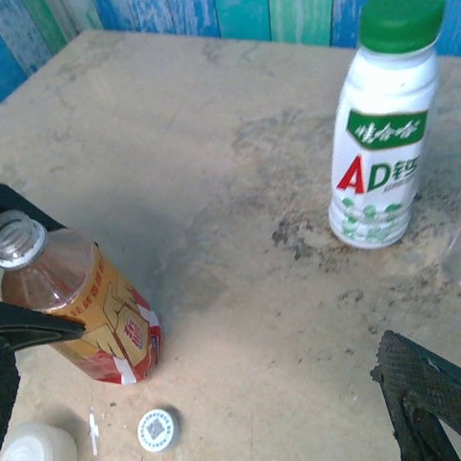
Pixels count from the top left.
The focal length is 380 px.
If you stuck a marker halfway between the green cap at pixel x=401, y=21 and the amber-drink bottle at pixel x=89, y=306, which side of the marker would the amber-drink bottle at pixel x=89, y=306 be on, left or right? left
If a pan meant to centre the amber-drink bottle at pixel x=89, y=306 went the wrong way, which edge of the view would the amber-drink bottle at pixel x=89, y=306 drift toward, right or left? left
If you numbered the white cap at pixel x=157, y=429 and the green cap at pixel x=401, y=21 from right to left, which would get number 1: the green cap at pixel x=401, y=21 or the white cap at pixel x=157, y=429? the green cap
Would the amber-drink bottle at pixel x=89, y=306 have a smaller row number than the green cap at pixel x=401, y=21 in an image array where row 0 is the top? no
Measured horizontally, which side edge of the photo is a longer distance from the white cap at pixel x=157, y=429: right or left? right
